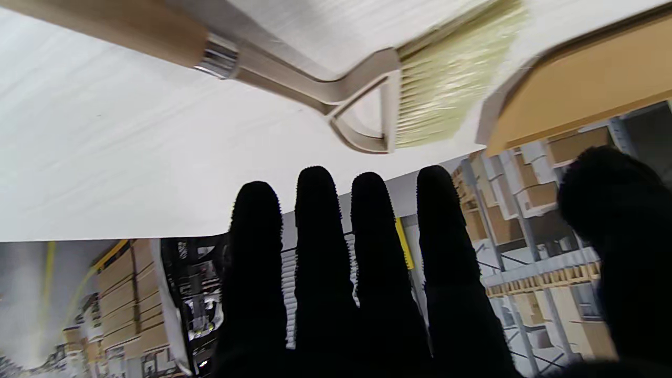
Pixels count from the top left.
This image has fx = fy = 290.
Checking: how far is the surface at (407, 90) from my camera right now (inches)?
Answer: 9.2
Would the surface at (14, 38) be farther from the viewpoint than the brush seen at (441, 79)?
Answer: No.
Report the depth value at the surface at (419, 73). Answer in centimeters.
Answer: 21.5
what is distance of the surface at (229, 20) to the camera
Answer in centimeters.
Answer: 14.7
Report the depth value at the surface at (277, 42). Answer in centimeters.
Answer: 16.6
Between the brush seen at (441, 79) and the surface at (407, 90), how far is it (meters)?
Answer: 0.027
